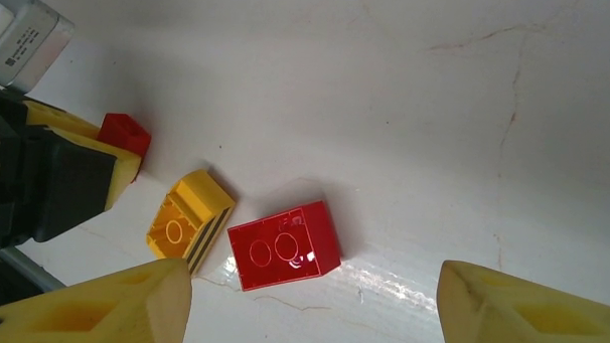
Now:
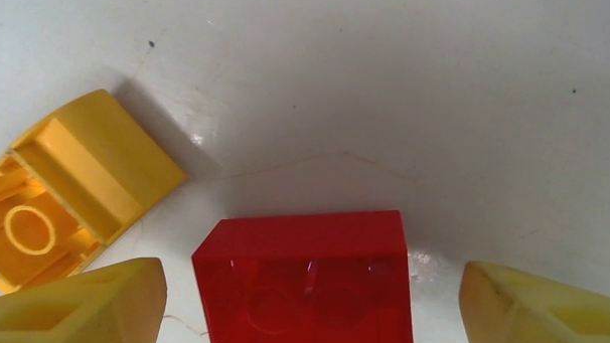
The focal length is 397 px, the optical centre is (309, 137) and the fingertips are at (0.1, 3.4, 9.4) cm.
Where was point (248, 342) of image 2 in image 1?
[254, 272]
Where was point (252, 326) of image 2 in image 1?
[254, 263]
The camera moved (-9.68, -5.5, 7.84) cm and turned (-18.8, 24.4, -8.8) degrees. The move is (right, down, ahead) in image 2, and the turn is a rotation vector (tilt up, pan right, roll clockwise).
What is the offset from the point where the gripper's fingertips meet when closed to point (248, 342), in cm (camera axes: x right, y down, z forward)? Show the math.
Match in image 1: (254, 272)
Lens distortion: small
Without the rotation = (254, 272) rotated by (18.8, -24.4, 8.8) degrees = (53, 121)
Disparity in y = 121 - 342 = -221 px
Pixels from centre = 121 - 137 = -16 px
Depth = (focal length * move down - pixels from centre * move ahead) / disparity = (397 * (-5.5) - (-16) * 7.84) / (-221) = (-2183.5 - (-125.44)) / (-221) = -2058.06 / (-221) = 9.3 cm
Right of the camera = (x - centre x) * depth / focal length = (248 - 309) * 9.3 / 397 = -1.4 cm
Down from the camera = (y - centre y) * depth / focal length = (342 - 137) * 9.3 / 397 = 4.8 cm
Offset = (right, down, depth) - fingertips = (-1.4, 4.8, 9.3) - (0.1, 3.4, 9.4) = (-1.5, 1.4, -0.1) cm
Would closing now pinch that exact spot? maybe
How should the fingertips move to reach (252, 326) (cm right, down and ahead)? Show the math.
Match in image 1: (254, 263)
Lens distortion: small
Without the rotation = (254, 263) rotated by (18.8, -24.4, 8.8) degrees = (53, 112)
Disparity in y = 112 - 326 = -214 px
Pixels from centre = 112 - 137 = -25 px
Depth = (focal length * move down - pixels from centre * move ahead) / disparity = (397 * (-5.5) - (-25) * 7.84) / (-214) = (-2183.5 - (-196)) / (-214) = -1987.5 / (-214) = 9.3 cm
Right of the camera = (x - centre x) * depth / focal length = (252 - 309) * 9.3 / 397 = -1.3 cm
Down from the camera = (y - centre y) * depth / focal length = (326 - 137) * 9.3 / 397 = 4.4 cm
Offset = (right, down, depth) - fingertips = (-1.3, 4.4, 9.3) - (0.1, 3.4, 9.4) = (-1.4, 1.0, -0.1) cm
Would closing now pinch that exact spot? yes
